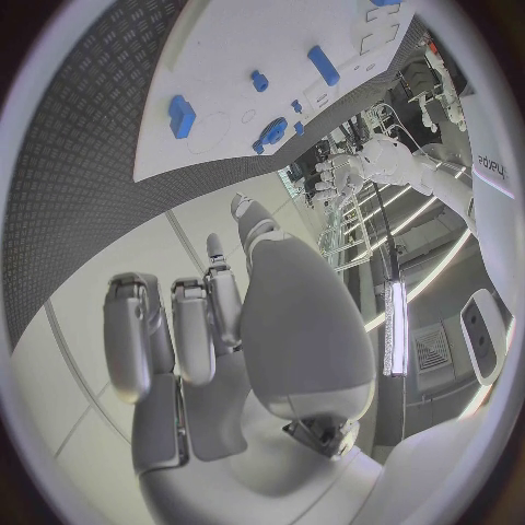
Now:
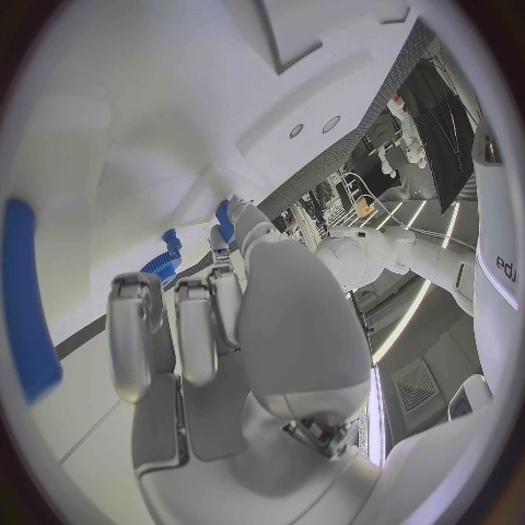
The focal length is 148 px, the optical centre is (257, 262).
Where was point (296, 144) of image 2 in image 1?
[354, 74]
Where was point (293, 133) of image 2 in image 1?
[354, 69]
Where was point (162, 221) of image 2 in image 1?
[301, 90]
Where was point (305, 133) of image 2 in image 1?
[358, 70]
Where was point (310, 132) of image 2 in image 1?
[360, 70]
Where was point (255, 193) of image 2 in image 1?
[329, 97]
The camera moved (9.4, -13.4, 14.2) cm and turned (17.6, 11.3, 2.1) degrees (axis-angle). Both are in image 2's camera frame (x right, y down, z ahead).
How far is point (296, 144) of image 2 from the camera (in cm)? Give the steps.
Same point in image 1: (354, 74)
Lens distortion: too large to triangulate
Depth by eye: about 12.1 cm
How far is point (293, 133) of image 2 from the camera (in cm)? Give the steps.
Same point in image 1: (354, 69)
Lens distortion: too large to triangulate
Depth by eye: about 10.1 cm
